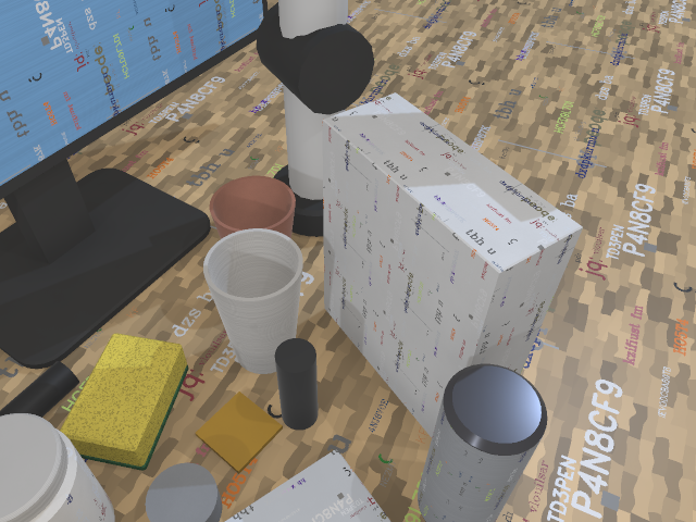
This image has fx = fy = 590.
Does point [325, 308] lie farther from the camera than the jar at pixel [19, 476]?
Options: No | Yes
Yes
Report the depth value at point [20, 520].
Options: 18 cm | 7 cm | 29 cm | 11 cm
29 cm
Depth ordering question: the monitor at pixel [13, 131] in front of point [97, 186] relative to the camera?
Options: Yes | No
Yes
